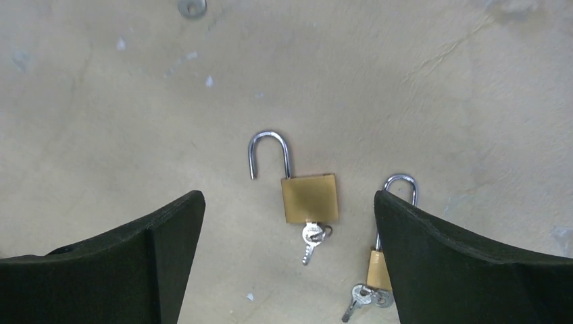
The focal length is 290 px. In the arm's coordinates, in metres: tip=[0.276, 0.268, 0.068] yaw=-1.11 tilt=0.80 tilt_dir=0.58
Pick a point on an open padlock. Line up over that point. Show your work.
Open padlock: pixel (310, 197)
Where the gripper would land: (299, 181)
Error right in the image ≈ 0.007 m
Error up in the image ≈ -0.011 m
Image right, in the arm's axes = (cos(yaw), sin(yaw)) = (cos(-1.11), sin(-1.11)) = (0.445, -0.896)
Image up, in the arm's axes = (-sin(yaw), cos(yaw)) = (0.896, 0.445)
Move = error right × image right + error up × image up = 0.007 × (0.445, -0.896) + (-0.011) × (0.896, 0.445) = (-0.007, -0.011) m
Target = tip + move = (0.276, 0.268) + (-0.007, -0.011) = (0.269, 0.257) m
Distance to move = √((-0.007)² + (-0.011)²) = 0.013 m
Lined up to begin with (within 0.02 m)? 0.013 < 0.02, so yes
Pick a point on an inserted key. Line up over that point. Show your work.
Inserted key: pixel (311, 239)
Where the gripper would land: (299, 181)
Error right in the image ≈ 0.008 m
Error up in the image ≈ -0.044 m
Image right, in the arm's axes = (cos(yaw), sin(yaw)) = (cos(-1.11), sin(-1.11)) = (0.445, -0.896)
Image up, in the arm's axes = (-sin(yaw), cos(yaw)) = (0.896, 0.445)
Move = error right × image right + error up × image up = 0.008 × (0.445, -0.896) + (-0.044) × (0.896, 0.445) = (-0.036, -0.027) m
Target = tip + move = (0.276, 0.268) + (-0.036, -0.027) = (0.240, 0.241) m
Distance to move = √((-0.036)² + (-0.027)²) = 0.045 m
Lined up to begin with (within 0.02 m)? 0.045 ≥ 0.02, so no
